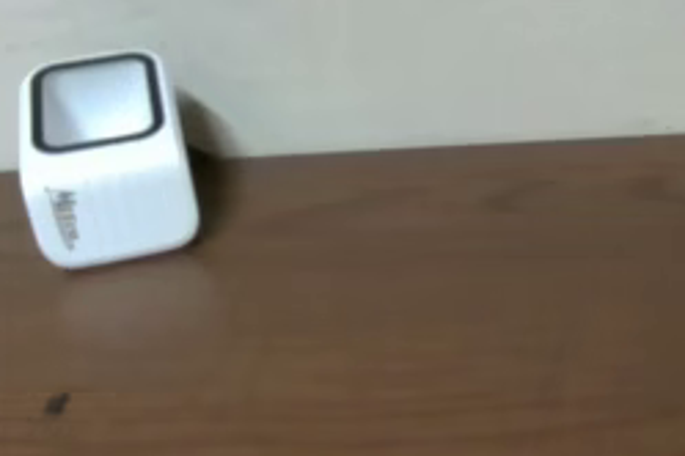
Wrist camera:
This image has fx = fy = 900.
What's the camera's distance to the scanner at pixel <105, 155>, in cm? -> approx. 47.4 cm
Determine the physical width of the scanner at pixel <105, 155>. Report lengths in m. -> approx. 0.086 m
